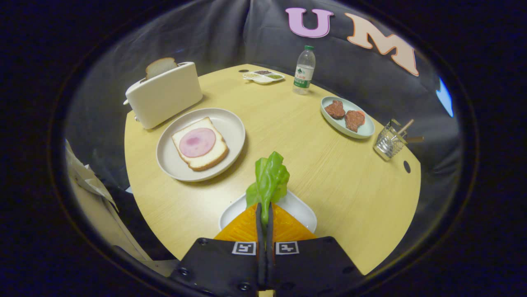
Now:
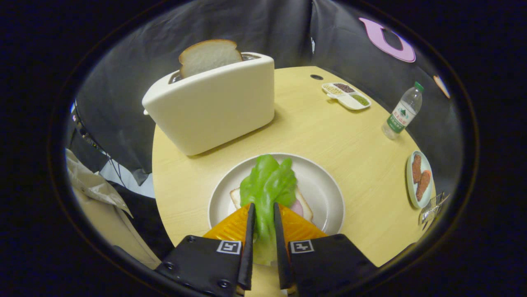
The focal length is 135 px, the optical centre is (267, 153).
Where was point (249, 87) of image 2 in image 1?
[182, 80]
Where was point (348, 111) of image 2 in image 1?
[260, 85]
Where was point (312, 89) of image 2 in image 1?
[237, 78]
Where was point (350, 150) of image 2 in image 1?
[258, 105]
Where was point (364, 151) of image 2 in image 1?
[271, 104]
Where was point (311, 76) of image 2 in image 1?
[239, 71]
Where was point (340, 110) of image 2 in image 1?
[254, 85]
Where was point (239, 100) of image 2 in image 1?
[178, 88]
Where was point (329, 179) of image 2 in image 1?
[231, 114]
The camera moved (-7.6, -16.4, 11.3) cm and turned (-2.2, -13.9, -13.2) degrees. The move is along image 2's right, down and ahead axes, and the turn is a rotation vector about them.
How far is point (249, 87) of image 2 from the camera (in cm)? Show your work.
Same point in image 1: (182, 80)
Lens distortion: too large to triangulate
Depth ≈ 17.4 cm
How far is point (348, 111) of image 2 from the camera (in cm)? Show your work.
Same point in image 1: (260, 85)
Lens distortion: too large to triangulate
Depth ≈ 31.8 cm
